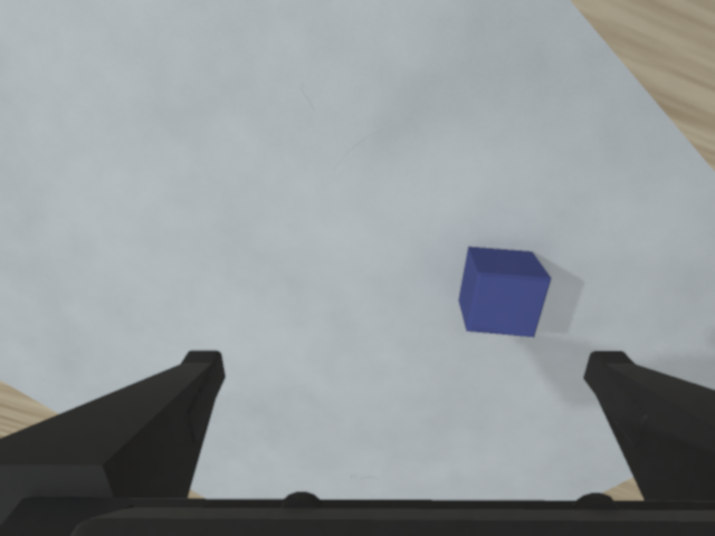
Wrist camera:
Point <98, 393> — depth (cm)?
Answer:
about 28.1 cm
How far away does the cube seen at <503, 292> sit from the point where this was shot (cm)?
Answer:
about 18.5 cm
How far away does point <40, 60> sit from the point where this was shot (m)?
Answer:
about 0.189 m
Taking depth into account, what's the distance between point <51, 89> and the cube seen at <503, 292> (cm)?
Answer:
about 23.0 cm
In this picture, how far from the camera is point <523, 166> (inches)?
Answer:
about 7.5 in
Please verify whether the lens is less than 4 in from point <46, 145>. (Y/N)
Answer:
N
